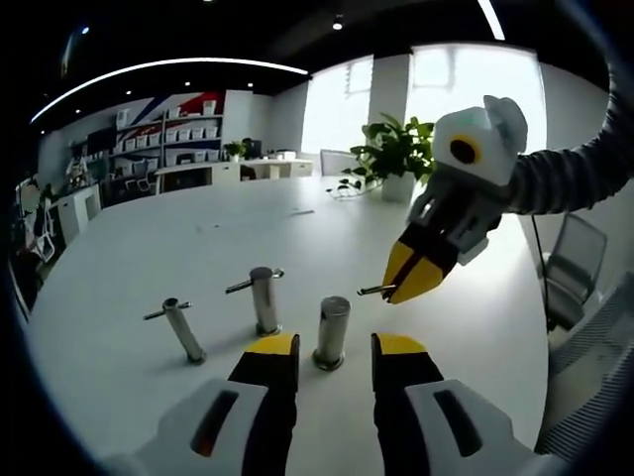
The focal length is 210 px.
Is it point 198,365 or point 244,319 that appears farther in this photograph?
point 244,319

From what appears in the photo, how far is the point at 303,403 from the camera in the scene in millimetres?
119

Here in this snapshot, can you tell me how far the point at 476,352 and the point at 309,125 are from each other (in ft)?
14.717

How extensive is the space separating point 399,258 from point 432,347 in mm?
102

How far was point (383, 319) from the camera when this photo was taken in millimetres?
210

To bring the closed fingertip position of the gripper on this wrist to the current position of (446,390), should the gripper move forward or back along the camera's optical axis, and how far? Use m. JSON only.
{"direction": "back", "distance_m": 0.064}

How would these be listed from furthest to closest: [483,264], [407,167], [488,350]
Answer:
[407,167] > [483,264] > [488,350]

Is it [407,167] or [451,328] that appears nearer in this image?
[451,328]

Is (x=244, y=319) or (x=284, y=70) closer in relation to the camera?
(x=244, y=319)

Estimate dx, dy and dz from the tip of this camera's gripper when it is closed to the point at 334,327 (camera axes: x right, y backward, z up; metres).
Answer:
(-0.001, -0.016, 0.002)

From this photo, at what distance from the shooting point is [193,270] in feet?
0.823

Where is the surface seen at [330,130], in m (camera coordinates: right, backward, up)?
(-0.005, -3.433, 2.029)

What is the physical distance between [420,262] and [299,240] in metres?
0.257

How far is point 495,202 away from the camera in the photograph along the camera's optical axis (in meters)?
0.134

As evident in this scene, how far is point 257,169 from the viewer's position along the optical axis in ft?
12.148

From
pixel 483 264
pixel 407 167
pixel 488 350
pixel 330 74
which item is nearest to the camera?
pixel 488 350

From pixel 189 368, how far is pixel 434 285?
0.210 meters

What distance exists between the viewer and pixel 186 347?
0.120 m

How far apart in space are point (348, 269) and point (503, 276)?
1.061ft

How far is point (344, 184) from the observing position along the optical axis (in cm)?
70.2

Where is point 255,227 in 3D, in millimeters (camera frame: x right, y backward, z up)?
(-156, -414, 31)

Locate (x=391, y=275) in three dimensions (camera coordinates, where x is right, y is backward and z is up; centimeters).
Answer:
(5.0, -16.6, -2.7)

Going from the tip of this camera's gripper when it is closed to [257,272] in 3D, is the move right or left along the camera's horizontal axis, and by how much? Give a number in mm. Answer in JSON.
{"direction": "left", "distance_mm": 62}

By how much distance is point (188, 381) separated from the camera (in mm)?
111

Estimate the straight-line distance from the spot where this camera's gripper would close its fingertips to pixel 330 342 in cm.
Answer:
2.7

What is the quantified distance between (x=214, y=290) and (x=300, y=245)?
0.171 meters

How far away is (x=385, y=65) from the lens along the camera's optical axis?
2.119 metres
